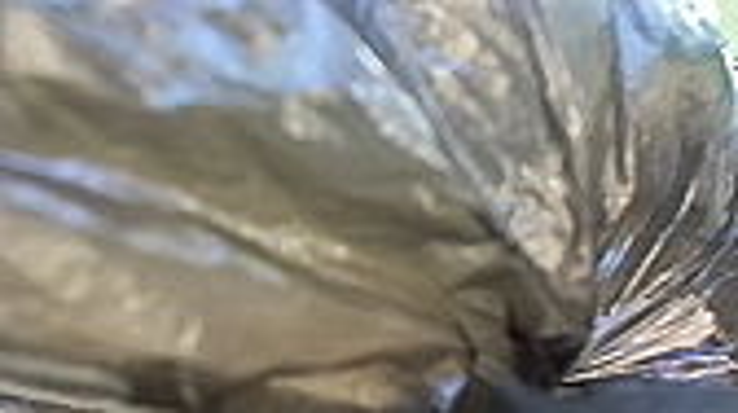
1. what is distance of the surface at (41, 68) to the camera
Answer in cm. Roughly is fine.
about 8 cm
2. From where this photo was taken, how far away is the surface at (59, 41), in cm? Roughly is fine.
about 8 cm
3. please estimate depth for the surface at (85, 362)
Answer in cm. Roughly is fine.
about 9 cm
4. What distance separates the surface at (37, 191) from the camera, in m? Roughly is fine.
about 0.09 m
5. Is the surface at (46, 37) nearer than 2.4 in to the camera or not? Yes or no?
no
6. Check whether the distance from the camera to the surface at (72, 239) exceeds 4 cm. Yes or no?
yes
